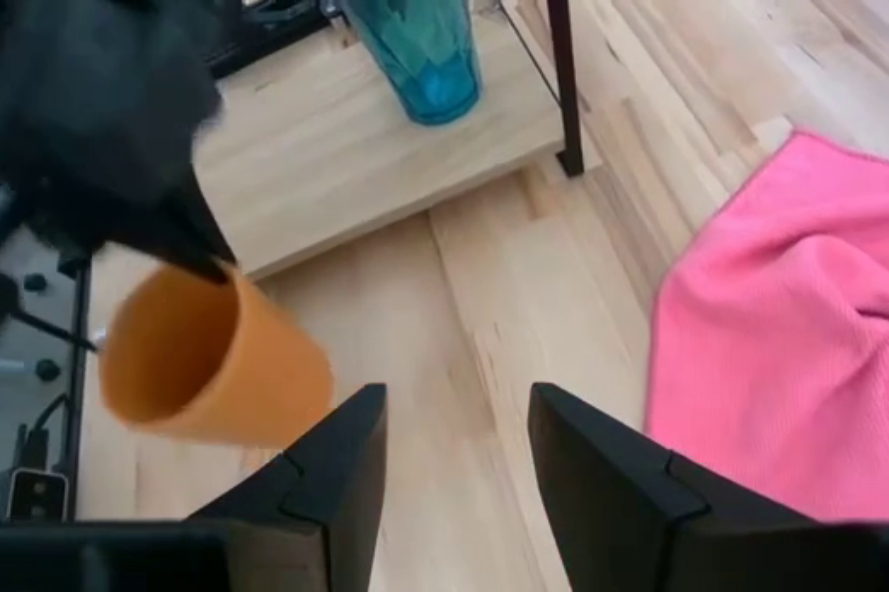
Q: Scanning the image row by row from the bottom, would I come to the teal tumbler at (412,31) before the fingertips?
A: No.
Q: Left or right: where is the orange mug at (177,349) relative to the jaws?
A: Left, no doubt.
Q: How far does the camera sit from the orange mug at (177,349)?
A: 29.8 centimetres.
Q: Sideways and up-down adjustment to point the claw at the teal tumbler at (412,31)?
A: 1.2 centimetres to the left and 9.9 centimetres up in the gripper frame.
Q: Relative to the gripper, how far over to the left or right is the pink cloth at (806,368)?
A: It's 19.2 centimetres to the right.
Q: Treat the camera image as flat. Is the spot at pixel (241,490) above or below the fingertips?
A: The spot at pixel (241,490) appears below the fingertips in the camera image.
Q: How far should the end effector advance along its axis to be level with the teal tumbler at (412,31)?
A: 28.7 centimetres.
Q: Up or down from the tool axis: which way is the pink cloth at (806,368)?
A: To aim directly at the pink cloth at (806,368), the end effector must shift, in its own frame, down.
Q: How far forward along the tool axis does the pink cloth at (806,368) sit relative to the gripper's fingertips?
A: Looks like 15.8 centimetres.
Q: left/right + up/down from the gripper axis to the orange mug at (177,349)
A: To line the gripper up with the orange mug at (177,349) in its own frame, it should move 13.9 centimetres to the left and 6.8 centimetres down.
